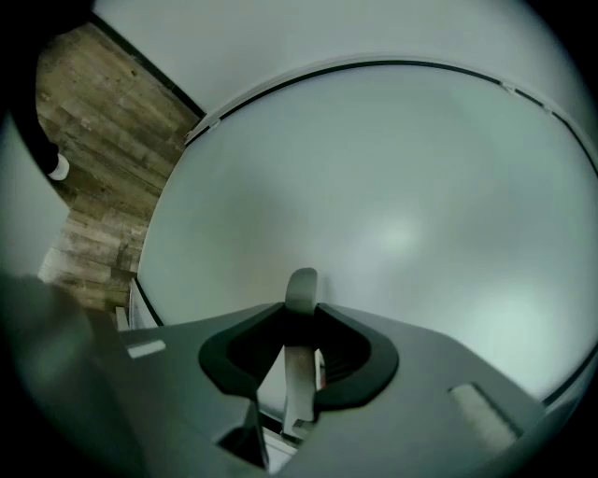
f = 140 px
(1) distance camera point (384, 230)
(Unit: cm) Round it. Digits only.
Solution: 14
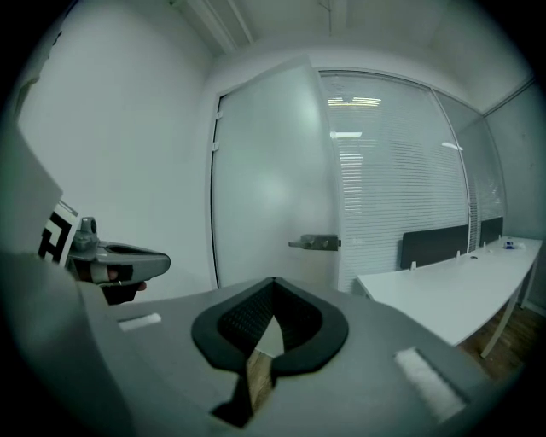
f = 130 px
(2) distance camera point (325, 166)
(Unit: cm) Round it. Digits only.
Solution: 70
